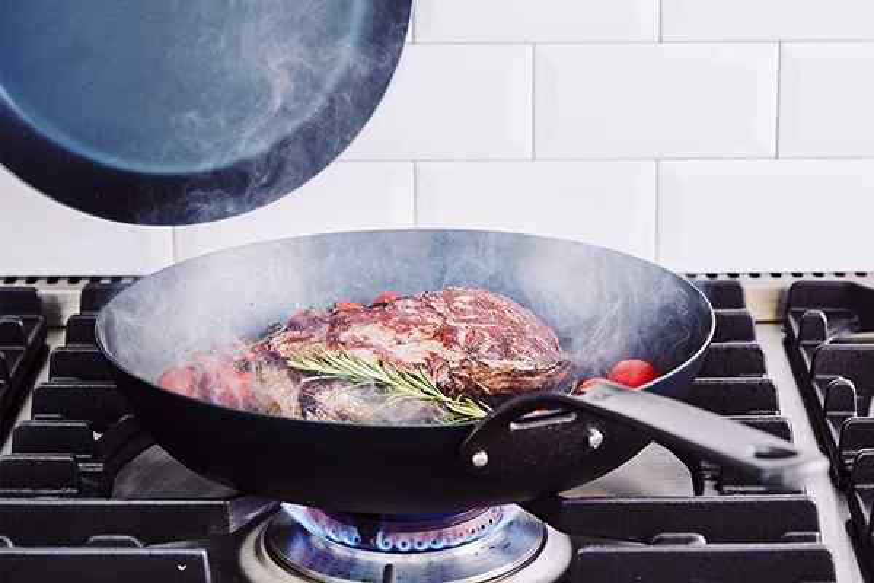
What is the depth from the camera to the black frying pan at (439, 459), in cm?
92.6
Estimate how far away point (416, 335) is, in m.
1.033
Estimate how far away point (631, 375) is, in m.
1.024
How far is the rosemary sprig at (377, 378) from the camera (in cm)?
100.1
